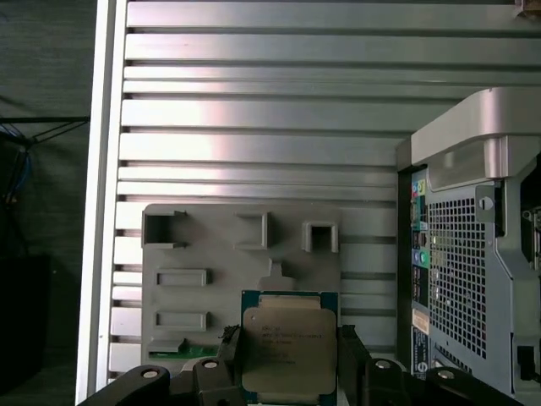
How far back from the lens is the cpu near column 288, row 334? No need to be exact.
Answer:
6 in, roughly.
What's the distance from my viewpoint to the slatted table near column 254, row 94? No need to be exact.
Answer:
The depth is 15 in.
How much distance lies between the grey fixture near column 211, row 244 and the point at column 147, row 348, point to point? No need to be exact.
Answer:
About 5 in apart.
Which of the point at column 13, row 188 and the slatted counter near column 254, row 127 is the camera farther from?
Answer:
The point at column 13, row 188 is more distant.
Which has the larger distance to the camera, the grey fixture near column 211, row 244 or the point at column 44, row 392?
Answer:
The point at column 44, row 392 lies farther out.
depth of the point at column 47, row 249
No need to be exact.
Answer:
48 in or so.
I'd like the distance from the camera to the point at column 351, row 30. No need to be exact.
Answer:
Looks like 15 in.
